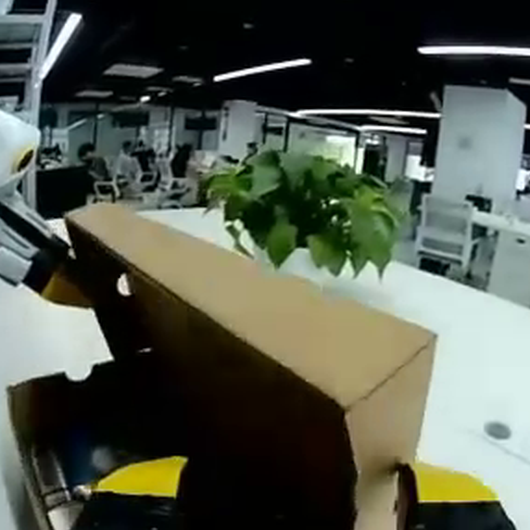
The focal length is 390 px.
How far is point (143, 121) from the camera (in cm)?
553.6
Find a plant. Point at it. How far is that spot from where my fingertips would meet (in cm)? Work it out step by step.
Where the fingertips would meet: pixel (326, 440), depth: about 12.8 cm
Plant: pixel (295, 201), depth: about 63.5 cm
Forward = object depth - fingertip depth = 63.5 - 12.8 = 50.7 cm
Right of the fingertips: about -0.8 cm
Down from the fingertips: about -18.5 cm
Straight-line distance = sqrt(forward^2 + right^2 + down^2) = sqrt(50.7^2 + (-0.8)^2 + (-18.5)^2) = 54.0 cm
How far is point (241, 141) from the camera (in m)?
5.766
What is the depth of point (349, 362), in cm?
9.1
